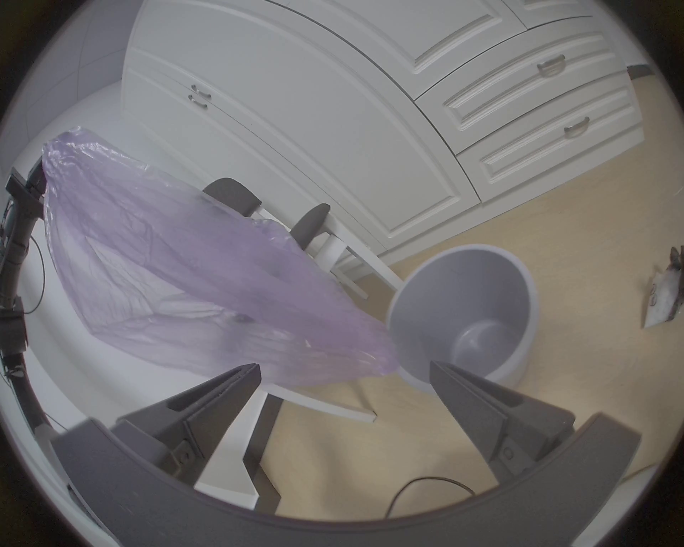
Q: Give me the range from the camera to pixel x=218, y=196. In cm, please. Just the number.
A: 54.3
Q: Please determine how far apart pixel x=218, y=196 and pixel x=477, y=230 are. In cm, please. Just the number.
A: 91.3
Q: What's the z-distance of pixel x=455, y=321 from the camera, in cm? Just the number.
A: 36.7
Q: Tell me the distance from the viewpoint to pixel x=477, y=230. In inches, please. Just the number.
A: 21.5
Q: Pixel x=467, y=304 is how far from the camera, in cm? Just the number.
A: 33.7
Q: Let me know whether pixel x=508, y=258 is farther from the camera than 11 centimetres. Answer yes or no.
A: yes
